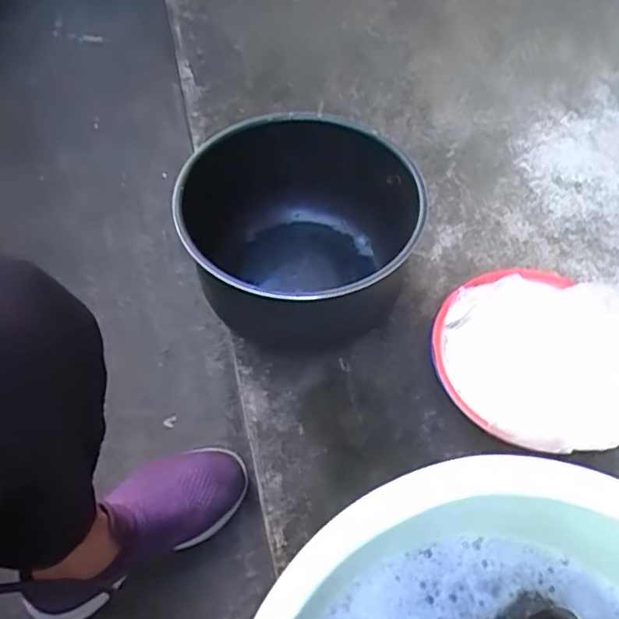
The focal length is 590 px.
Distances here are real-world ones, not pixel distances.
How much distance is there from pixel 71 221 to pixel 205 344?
0.392 m

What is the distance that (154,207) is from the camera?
101.4cm

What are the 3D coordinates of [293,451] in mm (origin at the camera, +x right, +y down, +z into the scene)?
(-15, 136, 567)

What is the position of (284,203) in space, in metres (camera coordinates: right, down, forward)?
(-0.030, -0.126, 0.704)

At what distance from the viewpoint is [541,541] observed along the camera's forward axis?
0.429 metres

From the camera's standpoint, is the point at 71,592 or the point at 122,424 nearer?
the point at 71,592

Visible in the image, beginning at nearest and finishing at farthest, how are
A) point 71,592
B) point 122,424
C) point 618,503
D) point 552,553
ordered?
point 618,503 < point 552,553 < point 71,592 < point 122,424

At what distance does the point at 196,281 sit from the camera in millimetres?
860

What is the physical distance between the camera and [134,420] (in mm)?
728

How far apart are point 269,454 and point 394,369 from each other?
153 mm

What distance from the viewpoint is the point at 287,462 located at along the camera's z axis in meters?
0.562

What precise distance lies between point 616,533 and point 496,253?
365 mm

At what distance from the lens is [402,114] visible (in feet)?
2.852

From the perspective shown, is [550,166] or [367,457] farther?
[550,166]

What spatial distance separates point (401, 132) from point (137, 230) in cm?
48.6

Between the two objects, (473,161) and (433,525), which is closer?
(433,525)

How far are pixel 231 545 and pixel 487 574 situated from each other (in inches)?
12.75

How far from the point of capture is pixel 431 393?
23.53 inches

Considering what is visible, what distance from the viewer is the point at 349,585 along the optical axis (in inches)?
15.80

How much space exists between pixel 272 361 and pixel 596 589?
0.346 meters

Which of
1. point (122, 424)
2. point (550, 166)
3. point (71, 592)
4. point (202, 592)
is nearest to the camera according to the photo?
point (71, 592)

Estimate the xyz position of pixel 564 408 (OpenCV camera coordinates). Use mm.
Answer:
(216, 84, 504)

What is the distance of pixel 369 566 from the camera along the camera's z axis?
41.1 centimetres
